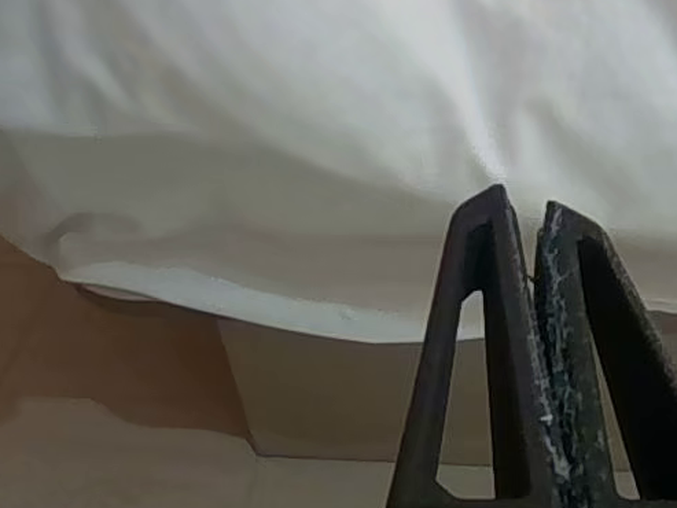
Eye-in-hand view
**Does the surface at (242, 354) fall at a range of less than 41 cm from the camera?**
no

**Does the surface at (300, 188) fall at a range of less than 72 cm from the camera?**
yes

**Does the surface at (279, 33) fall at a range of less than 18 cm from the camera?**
no

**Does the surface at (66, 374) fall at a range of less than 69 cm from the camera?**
no

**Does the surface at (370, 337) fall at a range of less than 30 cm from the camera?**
no

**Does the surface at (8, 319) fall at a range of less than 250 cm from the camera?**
yes

